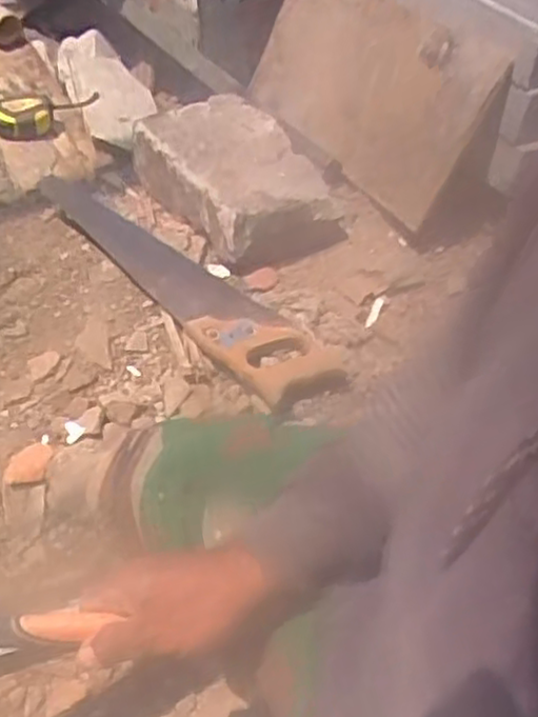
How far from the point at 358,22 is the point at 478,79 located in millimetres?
313

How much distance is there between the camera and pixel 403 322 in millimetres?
1122

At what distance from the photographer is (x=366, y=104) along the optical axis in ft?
4.193

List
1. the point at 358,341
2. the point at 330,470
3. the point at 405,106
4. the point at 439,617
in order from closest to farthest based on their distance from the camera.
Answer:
the point at 439,617 → the point at 330,470 → the point at 358,341 → the point at 405,106

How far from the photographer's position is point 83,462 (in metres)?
0.890

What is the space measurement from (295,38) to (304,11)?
0.157 ft

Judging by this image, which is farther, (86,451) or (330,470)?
(86,451)

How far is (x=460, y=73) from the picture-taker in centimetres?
112.9

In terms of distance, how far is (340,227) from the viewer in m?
1.185

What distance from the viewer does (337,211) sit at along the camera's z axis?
118.2cm

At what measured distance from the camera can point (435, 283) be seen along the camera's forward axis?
1.169 m

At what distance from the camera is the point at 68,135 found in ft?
4.605

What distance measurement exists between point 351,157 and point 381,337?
1.121 feet

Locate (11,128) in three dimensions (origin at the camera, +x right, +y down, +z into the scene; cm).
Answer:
(-45.4, -40.1, 136.1)

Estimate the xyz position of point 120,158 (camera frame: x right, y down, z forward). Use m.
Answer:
(-0.261, -0.348, 1.365)

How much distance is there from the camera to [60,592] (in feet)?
2.731

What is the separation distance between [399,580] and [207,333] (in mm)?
665

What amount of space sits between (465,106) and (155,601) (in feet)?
2.899

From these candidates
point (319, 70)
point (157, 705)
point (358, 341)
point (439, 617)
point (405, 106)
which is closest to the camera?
point (439, 617)

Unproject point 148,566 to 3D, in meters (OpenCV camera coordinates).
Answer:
(-0.079, 0.138, 0.498)

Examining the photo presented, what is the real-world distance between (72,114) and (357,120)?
1.721 ft

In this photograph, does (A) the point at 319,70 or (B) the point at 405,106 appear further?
(A) the point at 319,70

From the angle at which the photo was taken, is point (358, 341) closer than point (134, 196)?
Yes
